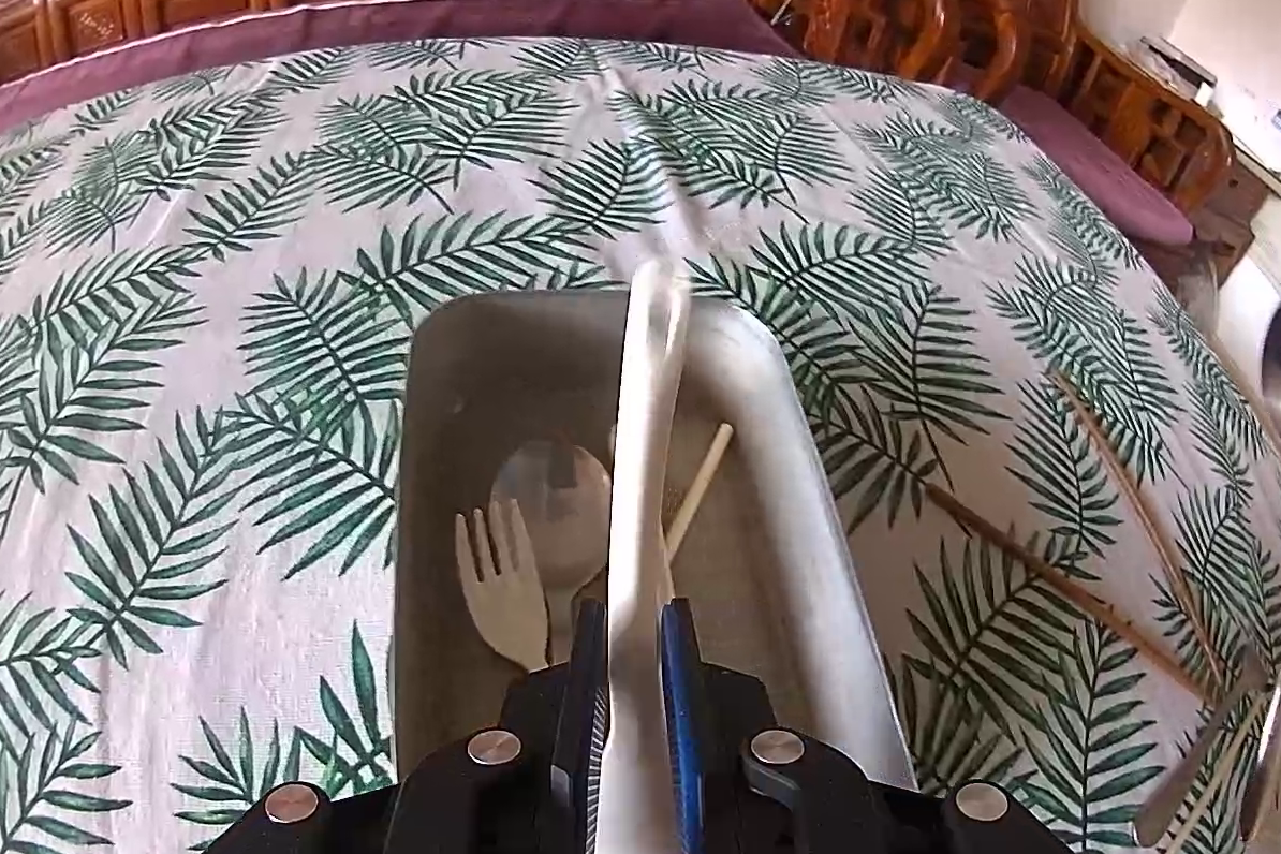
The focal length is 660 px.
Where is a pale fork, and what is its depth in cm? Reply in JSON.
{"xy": [497, 565], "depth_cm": 19.5}
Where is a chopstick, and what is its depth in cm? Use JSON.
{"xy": [968, 517], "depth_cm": 25.9}
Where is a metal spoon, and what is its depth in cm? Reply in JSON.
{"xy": [562, 492], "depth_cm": 21.5}
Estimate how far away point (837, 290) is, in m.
0.335
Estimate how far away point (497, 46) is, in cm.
47.0
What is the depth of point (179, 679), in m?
0.169
